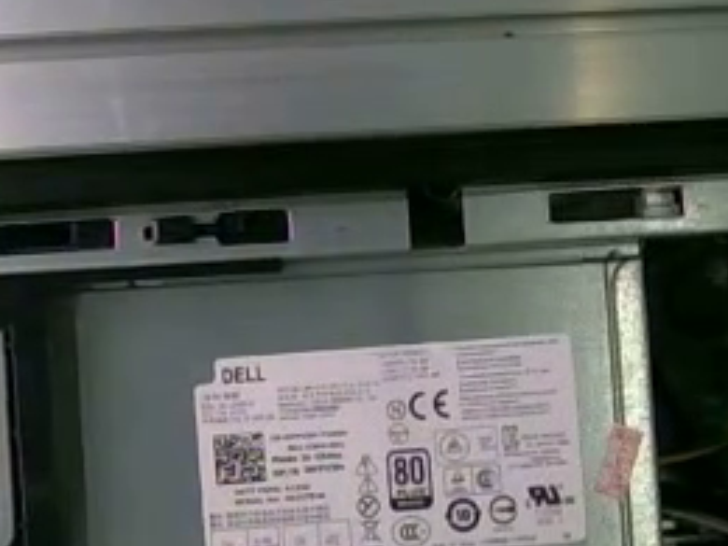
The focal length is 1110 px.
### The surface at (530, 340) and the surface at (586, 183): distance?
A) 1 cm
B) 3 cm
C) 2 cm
B

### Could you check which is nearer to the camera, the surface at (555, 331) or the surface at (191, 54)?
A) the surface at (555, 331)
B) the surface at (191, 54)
A

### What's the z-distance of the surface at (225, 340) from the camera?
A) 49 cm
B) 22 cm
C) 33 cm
B

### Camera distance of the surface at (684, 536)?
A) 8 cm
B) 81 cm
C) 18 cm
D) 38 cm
D

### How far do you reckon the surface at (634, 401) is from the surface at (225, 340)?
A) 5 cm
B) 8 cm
B

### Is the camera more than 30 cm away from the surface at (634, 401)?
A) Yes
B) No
B

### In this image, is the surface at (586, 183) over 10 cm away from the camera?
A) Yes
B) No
A

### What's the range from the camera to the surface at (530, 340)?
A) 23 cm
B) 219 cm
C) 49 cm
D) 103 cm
A

